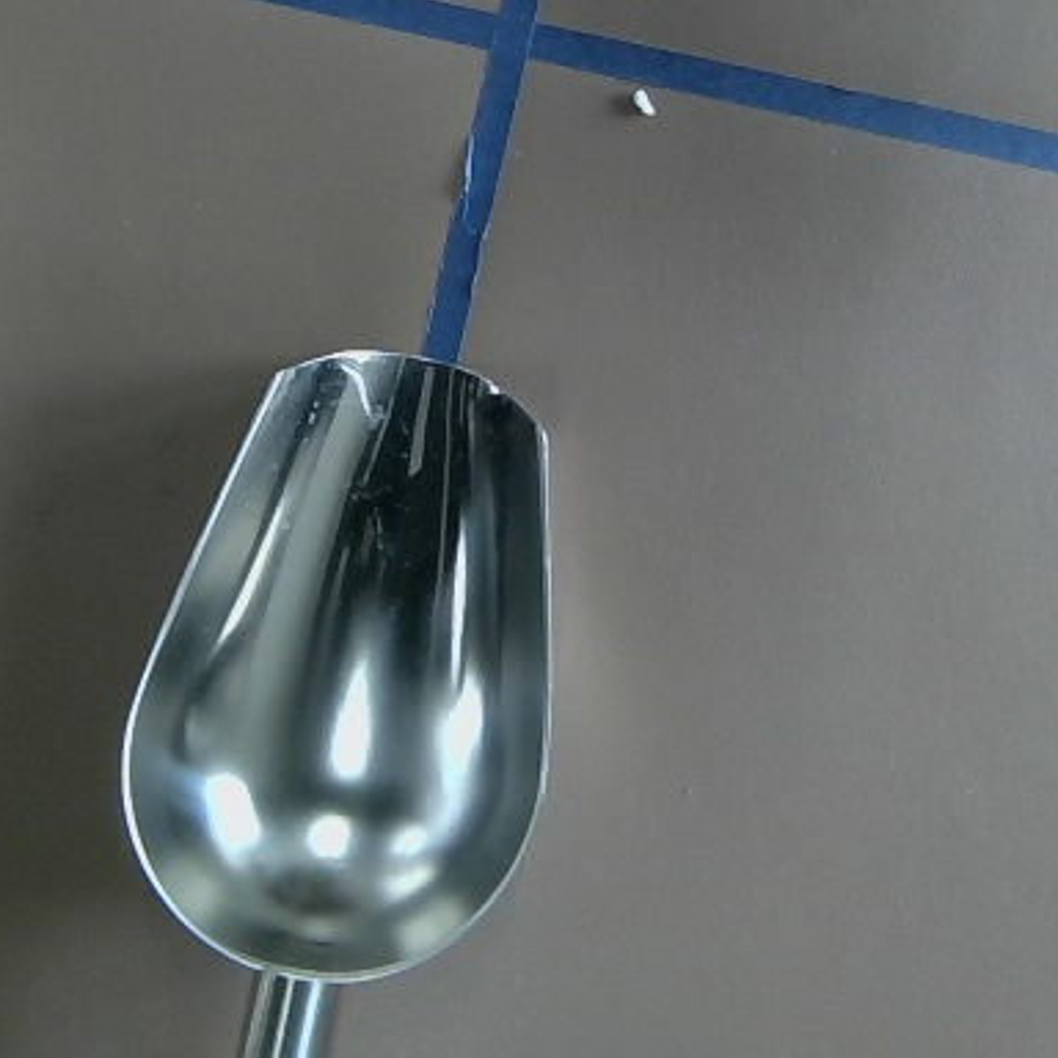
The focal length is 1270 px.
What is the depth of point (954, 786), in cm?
33.7
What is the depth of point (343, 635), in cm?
31.4
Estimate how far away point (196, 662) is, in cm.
30.6
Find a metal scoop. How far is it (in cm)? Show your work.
Pixel: (337, 728)
Endpoints: (336, 356), (336, 982)
Apparent size = 982 − 356 = 626 px
Physical size ≈ 14.8 cm
Depth = focal length × physical size ÷ apparent size = 1270 × 14.8 ÷ 626 = 30.0 cm
